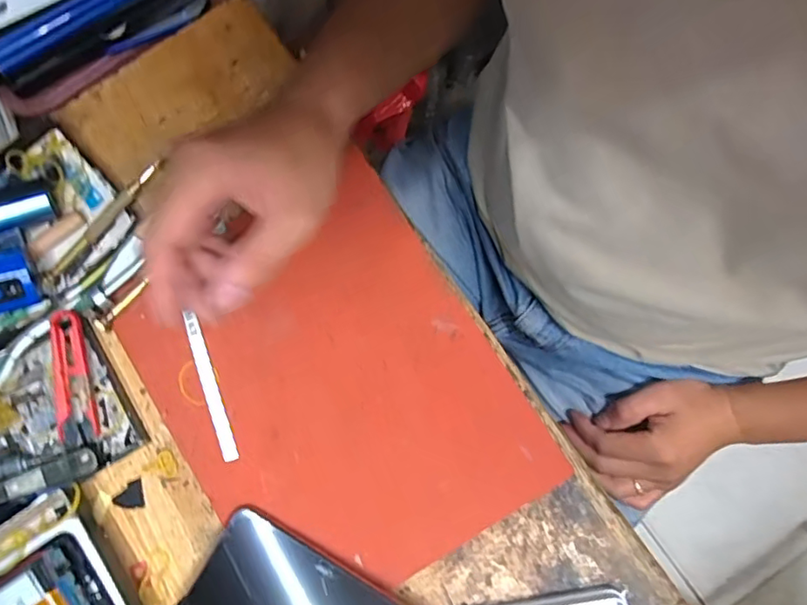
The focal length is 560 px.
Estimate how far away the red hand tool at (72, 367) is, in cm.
36.5
